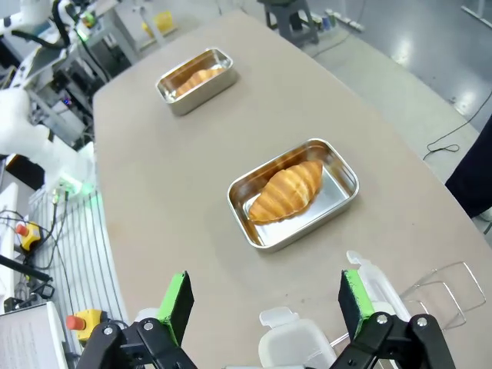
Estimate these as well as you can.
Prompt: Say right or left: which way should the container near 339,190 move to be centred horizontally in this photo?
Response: Left

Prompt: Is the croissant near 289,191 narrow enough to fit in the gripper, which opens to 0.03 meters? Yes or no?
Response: No

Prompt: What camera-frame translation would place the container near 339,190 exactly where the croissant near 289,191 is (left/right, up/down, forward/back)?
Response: Left 0.088 meters, then down 0.003 meters, then back 0.023 meters

